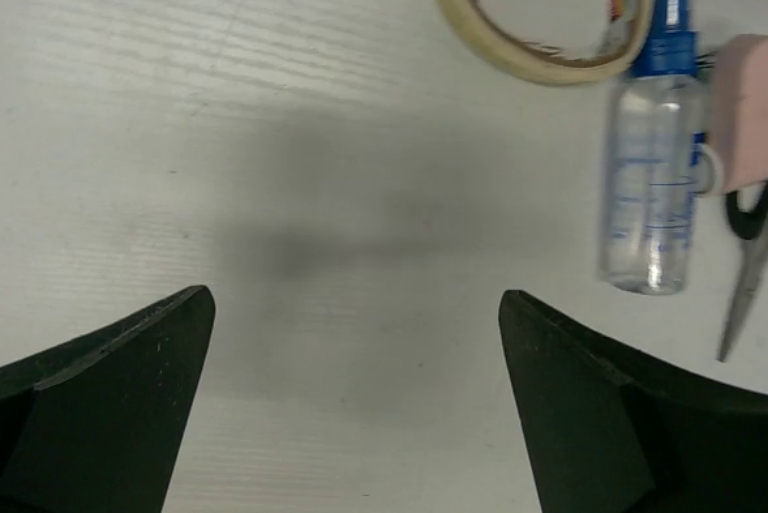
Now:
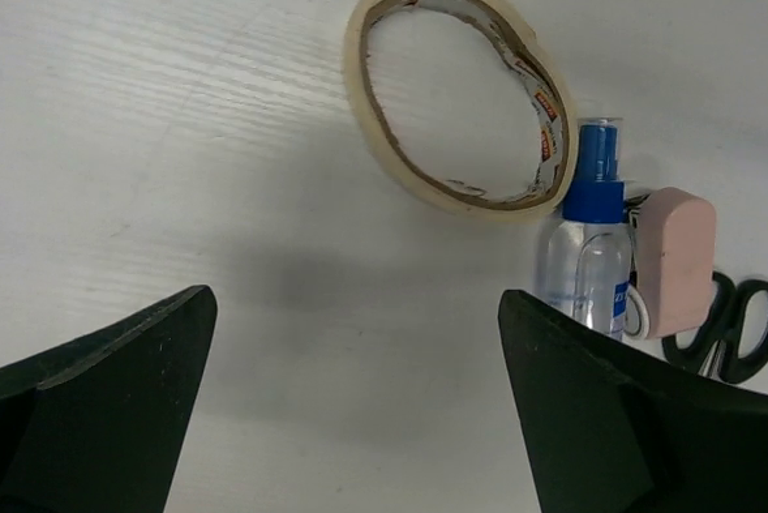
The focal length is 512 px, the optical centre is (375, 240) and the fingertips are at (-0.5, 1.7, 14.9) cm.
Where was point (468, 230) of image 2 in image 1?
[542, 95]
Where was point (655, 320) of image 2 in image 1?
[729, 170]
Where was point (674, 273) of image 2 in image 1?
[751, 117]
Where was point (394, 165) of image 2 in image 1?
[472, 23]
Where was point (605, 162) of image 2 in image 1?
[679, 12]
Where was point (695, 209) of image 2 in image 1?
out of view
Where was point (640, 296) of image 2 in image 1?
[714, 150]
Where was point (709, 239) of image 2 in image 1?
out of view
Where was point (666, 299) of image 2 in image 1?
[742, 147]
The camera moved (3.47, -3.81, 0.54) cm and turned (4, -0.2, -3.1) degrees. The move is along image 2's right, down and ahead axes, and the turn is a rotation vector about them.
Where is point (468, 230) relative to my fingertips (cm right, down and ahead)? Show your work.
Match in image 1: (542, 95)
Lens distortion: small
Corrected for the turn = (542, 95) rotated by (-4, 0.2, 3.1) degrees = (548, 142)
Parallax in y = 142 - 230 = -88 px
Pixels from centre = 142 - 240 = -98 px
Depth = (focal length * move down - pixels from centre * move ahead) / parallax = (512 * (-3.81) - (-98) * 0.54) / (-88) = (-1950.72 - (-52.92)) / (-88) = -1897.8 / (-88) = 21.6 cm
Right of the camera = (x - centre x) * depth / focal length = (468 - 375) * 21.6 / 512 = 3.9 cm
Down from the camera = (y - centre y) * depth / focal length = (230 - 240) * 21.6 / 512 = -0.4 cm
Offset = (right, down, depth) - fingertips = (3.9, -0.4, 21.6) - (-0.5, 1.7, 14.9) = (4.4, -2.1, 6.7) cm
Between the fingers? no
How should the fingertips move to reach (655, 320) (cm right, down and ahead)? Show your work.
Match in image 1: (729, 170)
Lens distortion: small
Corrected for the turn = (729, 170) rotated by (-4, 0.2, 3.1) degrees = (732, 225)
Parallax in y = 225 - 320 = -95 px
Pixels from centre = 225 - 240 = -15 px
Depth = (focal length * move down - pixels from centre * move ahead) / parallax = (512 * (-3.81) - (-15) * 0.54) / (-95) = (-1950.72 - (-8.1)) / (-95) = -1942.62 / (-95) = 20.4 cm
Right of the camera = (x - centre x) * depth / focal length = (655 - 375) * 20.4 / 512 = 11.2 cm
Down from the camera = (y - centre y) * depth / focal length = (320 - 240) * 20.4 / 512 = 3.2 cm
Offset = (right, down, depth) - fingertips = (11.2, 3.2, 20.4) - (-0.5, 1.7, 14.9) = (11.7, 1.5, 5.5) cm
Between the fingers? no
